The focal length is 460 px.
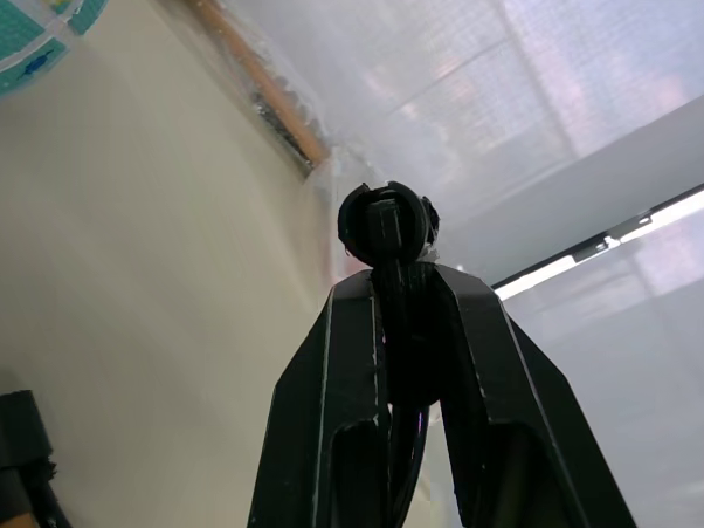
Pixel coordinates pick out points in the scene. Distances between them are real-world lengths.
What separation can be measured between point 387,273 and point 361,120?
0.683 meters

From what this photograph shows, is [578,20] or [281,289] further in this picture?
[578,20]

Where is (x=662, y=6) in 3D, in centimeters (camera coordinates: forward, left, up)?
(58.1, -40.8, 33.8)

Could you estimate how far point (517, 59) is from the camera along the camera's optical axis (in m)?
0.663

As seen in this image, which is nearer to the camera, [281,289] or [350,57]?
[281,289]

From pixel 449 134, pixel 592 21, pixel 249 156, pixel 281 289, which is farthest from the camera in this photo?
pixel 449 134

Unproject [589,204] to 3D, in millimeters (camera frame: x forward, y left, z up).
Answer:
(766, -403, 101)

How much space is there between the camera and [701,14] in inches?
22.73

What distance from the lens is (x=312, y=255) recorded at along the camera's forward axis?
40.5 centimetres

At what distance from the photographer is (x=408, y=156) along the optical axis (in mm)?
753

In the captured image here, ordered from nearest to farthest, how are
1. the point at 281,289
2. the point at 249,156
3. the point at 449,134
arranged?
the point at 281,289 < the point at 249,156 < the point at 449,134

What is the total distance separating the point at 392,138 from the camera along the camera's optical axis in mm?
742

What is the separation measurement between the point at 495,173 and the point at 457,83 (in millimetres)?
160

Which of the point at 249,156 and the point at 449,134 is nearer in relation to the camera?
the point at 249,156

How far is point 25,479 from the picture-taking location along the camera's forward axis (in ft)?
0.454

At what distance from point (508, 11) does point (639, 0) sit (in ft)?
0.541

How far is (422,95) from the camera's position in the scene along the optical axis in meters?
0.709

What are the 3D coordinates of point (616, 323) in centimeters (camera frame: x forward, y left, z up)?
(79.3, -46.4, -10.4)

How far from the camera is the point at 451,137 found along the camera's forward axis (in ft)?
2.411

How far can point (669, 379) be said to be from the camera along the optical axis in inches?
31.44

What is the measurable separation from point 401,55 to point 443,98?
9.3 centimetres

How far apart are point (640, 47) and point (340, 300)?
731 mm

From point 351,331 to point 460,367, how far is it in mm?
18
